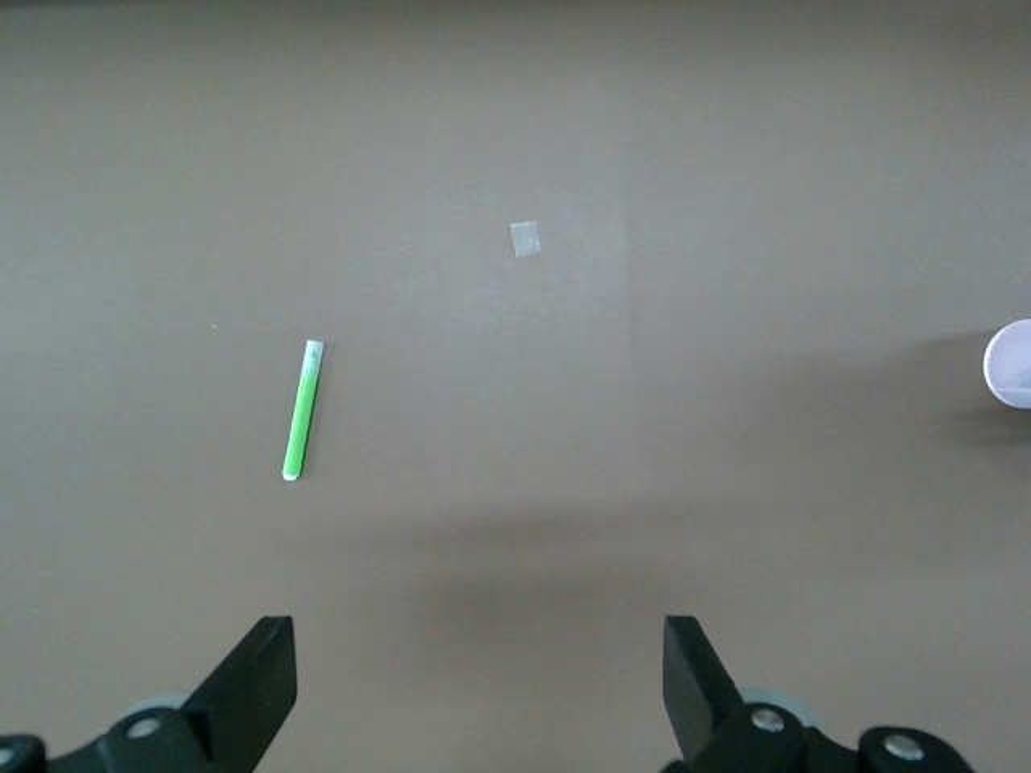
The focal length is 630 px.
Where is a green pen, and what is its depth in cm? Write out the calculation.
Location: (313, 353)
Edges: (290, 481), (316, 341)
Size in pixels = √((316 − 290)² + (481 − 341)²) = 142 px
Actual size ≈ 13.1 cm
Distance from the camera = focal length × actual size ÷ size in pixels = 630 × 13.1 ÷ 142 = 58.1 cm
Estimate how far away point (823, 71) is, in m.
0.558
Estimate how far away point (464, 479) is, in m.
0.579
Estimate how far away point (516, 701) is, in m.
0.584
